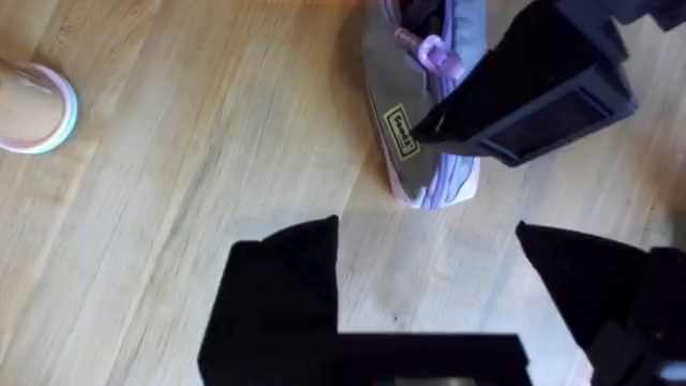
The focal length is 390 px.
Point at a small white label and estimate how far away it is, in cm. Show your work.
Pixel: (397, 119)
Edges: (391, 108), (412, 155)
Size in pixels = √((412 − 391)² + (155 − 108)²) = 51 px
Actual size ≈ 4.0 cm
Depth = focal length × actual size / size in pixels = 390 × 4.0 / 51 = 30.6 cm
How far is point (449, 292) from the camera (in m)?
0.339
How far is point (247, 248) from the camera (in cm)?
16.1
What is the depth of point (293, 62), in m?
0.355
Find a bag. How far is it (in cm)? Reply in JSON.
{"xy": [418, 68], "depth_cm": 27.2}
